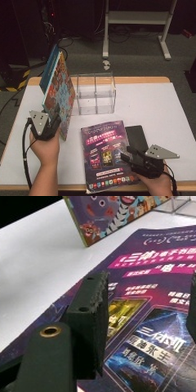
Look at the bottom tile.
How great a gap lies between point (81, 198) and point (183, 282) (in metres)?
0.208

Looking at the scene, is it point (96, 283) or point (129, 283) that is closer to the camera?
point (96, 283)

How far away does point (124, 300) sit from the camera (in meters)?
0.196

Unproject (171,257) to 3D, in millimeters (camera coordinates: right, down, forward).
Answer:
(68, -33, 215)

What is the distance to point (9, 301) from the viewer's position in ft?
1.008

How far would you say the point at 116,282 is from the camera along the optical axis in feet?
0.753

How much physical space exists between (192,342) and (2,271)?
0.307 m

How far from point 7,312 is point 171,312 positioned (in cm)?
20.1

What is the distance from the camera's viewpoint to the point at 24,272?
35.1cm

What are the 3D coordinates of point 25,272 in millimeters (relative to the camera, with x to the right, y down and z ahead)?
(-99, -31, 350)

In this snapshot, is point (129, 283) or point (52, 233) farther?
point (52, 233)

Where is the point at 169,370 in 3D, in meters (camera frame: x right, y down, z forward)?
(0.040, 0.042, 0.132)

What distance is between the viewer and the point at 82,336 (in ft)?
0.254

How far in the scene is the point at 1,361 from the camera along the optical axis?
0.737 feet

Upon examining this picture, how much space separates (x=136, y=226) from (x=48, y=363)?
1.089 feet

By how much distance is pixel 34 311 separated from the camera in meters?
0.278

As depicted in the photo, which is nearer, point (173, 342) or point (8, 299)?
point (173, 342)

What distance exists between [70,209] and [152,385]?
26.2cm

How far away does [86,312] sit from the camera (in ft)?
0.247

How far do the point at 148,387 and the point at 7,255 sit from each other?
0.346 meters

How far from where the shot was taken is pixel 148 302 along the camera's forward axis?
17.9 centimetres

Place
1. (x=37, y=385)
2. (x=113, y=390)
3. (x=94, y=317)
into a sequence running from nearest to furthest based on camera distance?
(x=37, y=385), (x=94, y=317), (x=113, y=390)

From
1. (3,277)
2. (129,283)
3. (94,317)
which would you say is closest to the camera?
(94,317)
